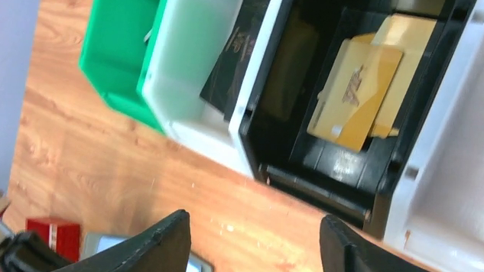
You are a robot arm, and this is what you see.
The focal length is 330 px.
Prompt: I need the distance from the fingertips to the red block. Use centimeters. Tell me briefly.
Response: Roughly 44.0 cm.

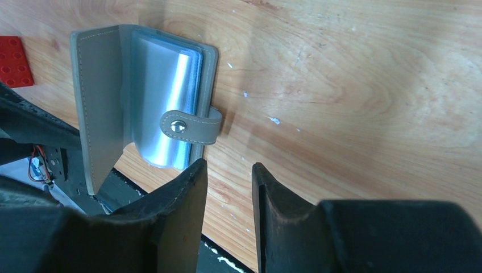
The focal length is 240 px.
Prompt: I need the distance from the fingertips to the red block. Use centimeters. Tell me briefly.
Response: Roughly 34.5 cm.

